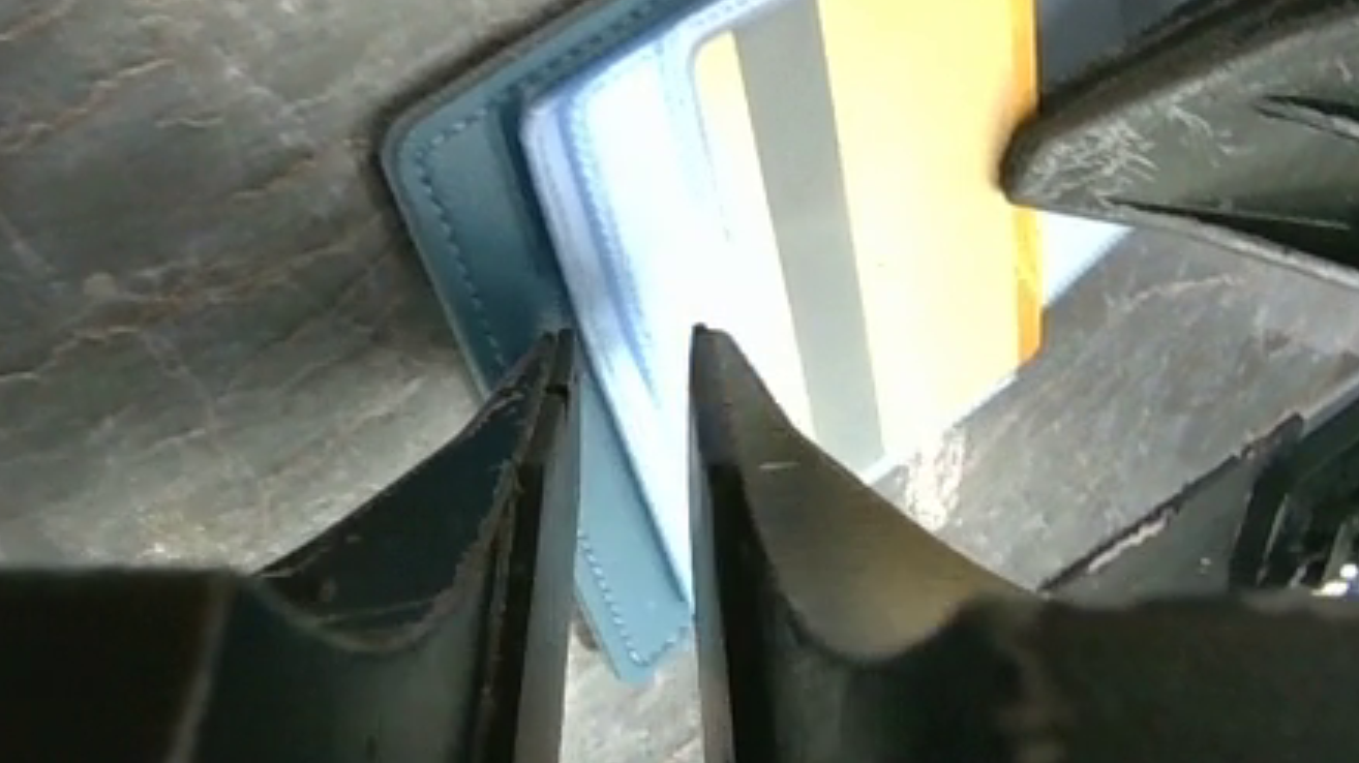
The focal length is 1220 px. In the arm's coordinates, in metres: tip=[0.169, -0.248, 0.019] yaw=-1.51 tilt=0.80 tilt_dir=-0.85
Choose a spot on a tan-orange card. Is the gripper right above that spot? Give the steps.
Tan-orange card: at (923, 175)
Going straight down, the gripper lands at: (606, 354)
Error right in the image ≈ 0.055 m
Error up in the image ≈ 0.012 m
Image right, in the arm's axes = (cos(yaw), sin(yaw)) = (cos(-1.51), sin(-1.51)) = (0.061, -0.998)
Image up, in the arm's axes = (-sin(yaw), cos(yaw)) = (0.998, 0.061)
Move = error right · image right + error up · image up = 0.055 · (0.061, -0.998) + 0.012 · (0.998, 0.061) = (0.015, -0.054) m
New position = tip + move = (0.169, -0.248) + (0.015, -0.054) = (0.184, -0.302) m
Length of the move = √(0.015² + (-0.054)²) = 0.056 m
Lined up (within 0.02 m)? 0.056 ≥ 0.02, so no
